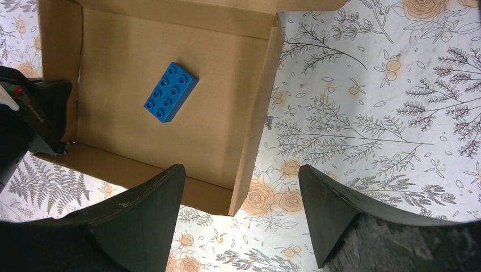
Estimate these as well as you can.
If the centre marker had to be moved to sit on the box at (x=115, y=39), should the marker go left or right? left
Would pushing the small blue brick at (x=177, y=82) toward the gripper mean moving it rightward in the camera's view? yes
